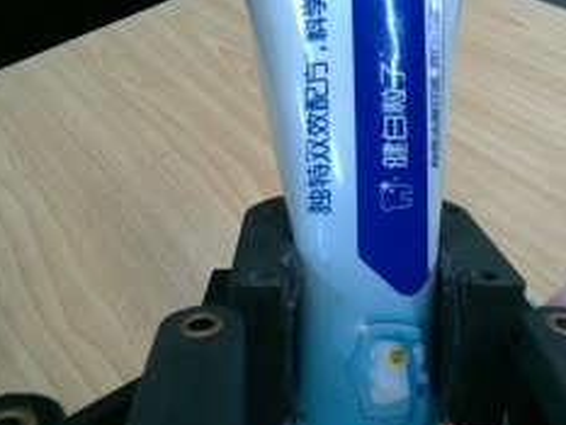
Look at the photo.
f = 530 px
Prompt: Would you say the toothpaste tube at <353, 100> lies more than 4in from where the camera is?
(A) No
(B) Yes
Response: (A)

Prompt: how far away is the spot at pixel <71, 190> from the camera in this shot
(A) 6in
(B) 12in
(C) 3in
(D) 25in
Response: (B)

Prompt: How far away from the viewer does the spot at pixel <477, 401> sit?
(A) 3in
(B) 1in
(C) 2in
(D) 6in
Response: (A)

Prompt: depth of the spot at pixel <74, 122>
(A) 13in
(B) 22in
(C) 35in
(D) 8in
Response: (A)

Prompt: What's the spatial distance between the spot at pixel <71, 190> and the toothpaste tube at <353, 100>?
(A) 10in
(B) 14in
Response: (A)

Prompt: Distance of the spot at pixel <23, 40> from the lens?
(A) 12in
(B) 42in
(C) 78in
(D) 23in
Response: (D)

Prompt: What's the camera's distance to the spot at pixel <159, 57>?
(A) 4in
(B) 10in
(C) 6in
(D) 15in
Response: (D)

